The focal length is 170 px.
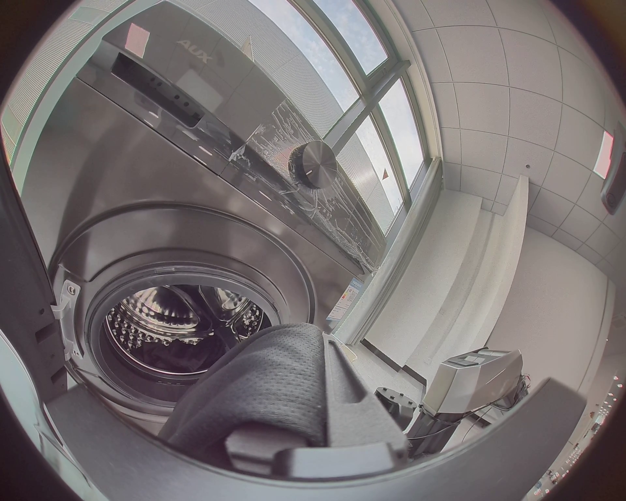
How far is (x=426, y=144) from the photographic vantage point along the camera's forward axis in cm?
179.4

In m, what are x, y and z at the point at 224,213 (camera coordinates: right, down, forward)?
(-0.091, -0.038, 0.162)

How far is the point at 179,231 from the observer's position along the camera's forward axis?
145 millimetres

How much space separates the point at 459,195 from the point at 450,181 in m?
0.26

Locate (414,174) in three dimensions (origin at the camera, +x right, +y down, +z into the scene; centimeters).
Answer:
(136.1, -101.0, 193.4)

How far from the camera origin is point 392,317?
2.06 meters

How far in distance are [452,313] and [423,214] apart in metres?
1.35

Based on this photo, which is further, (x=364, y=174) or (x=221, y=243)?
(x=364, y=174)

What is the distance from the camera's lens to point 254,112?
131 millimetres

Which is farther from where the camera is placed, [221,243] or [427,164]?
[427,164]

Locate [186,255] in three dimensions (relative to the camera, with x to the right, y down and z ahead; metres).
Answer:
(-0.136, 0.006, 0.158)

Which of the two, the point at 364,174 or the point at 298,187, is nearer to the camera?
the point at 298,187

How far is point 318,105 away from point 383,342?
8.675 ft

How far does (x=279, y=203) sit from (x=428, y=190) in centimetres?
238.2

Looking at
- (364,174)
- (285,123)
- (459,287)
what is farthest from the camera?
(459,287)

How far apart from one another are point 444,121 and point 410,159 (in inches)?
25.38

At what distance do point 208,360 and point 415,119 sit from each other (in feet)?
8.53

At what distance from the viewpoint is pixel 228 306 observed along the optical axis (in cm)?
53.3

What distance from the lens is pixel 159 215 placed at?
126mm

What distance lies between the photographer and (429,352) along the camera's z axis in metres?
1.70

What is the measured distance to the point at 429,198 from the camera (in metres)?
1.94

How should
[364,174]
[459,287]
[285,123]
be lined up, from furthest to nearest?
[459,287] → [364,174] → [285,123]

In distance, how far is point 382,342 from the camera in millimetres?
2021
